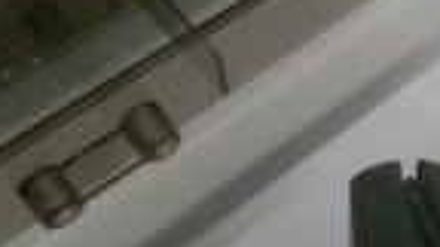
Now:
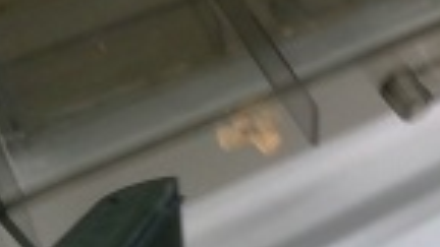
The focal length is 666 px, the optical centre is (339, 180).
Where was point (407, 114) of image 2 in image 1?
[54, 222]
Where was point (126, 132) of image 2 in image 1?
out of view
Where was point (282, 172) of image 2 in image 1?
out of view
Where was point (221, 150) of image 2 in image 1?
out of view
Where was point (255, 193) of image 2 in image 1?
out of view
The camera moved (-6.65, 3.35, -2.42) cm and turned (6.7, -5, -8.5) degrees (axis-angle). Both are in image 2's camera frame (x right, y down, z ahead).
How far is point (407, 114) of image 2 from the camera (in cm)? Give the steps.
In image 1: (54, 222)
Lens distortion: small
With the camera's turn undone = (54, 222) rotated by (-6.7, 5, 8.5) degrees = (109, 260)
Shift in x = 109 - 407 = -298 px
Pixels from centre = 109 - 339 = -230 px
Depth = (focal length · move right - pixels from centre · move ahead) / shift = (666 · (-6.65) - (-230) · (-2.42)) / (-298) = (-4428.9 - 556.6) / (-298) = -4985.5 / (-298) = 16.7 cm
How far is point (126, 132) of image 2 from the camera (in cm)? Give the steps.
In image 1: out of view, so can't triangulate
Depth ≈ 22.0 cm
